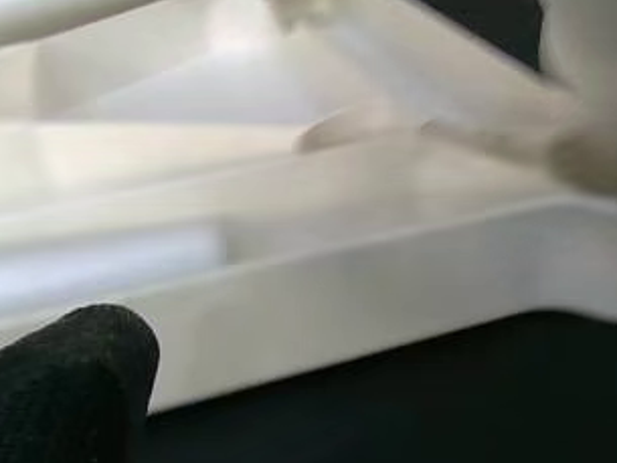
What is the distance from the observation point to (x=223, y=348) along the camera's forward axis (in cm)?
20.4

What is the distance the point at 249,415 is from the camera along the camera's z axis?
20.3 centimetres

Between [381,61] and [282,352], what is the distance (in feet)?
0.659

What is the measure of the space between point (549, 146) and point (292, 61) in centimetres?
18.9

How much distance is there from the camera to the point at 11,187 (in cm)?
26.5

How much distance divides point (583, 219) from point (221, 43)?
25.1cm

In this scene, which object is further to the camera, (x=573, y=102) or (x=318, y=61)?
(x=318, y=61)

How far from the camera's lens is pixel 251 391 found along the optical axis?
21.2 cm

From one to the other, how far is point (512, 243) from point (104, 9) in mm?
270

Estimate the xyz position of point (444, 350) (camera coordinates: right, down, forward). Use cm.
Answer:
(3.7, 3.3, 22.0)

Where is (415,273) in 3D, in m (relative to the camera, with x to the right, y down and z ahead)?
(0.028, 0.011, 0.212)

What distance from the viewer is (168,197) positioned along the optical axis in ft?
0.686

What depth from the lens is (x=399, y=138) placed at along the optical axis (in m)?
0.237

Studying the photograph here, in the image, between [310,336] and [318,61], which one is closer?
[310,336]

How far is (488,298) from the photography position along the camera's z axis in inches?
8.70

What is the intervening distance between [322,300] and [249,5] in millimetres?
254

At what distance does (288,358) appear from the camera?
0.690 ft

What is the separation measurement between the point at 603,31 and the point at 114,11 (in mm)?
272

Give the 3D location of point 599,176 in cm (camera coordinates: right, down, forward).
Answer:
(8.7, -1.6, 23.8)

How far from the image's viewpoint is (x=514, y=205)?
0.216m
